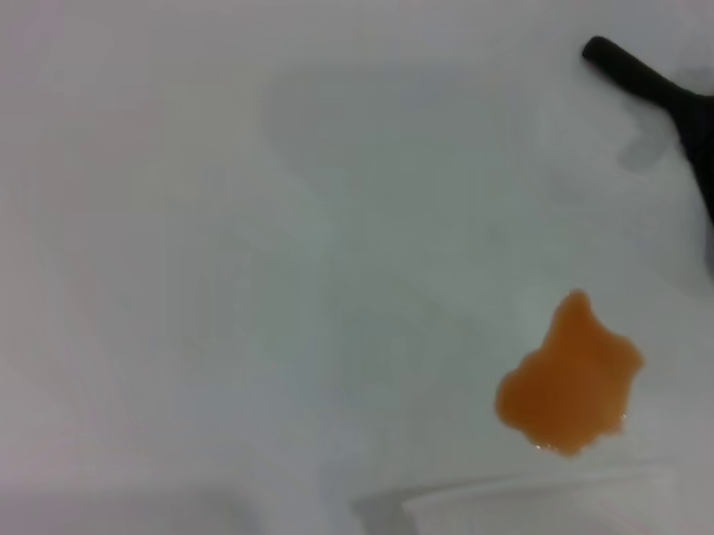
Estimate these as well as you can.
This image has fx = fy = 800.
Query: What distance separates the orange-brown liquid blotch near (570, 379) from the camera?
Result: About 28.1 centimeters
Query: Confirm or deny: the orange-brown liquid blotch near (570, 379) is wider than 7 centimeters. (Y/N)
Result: N
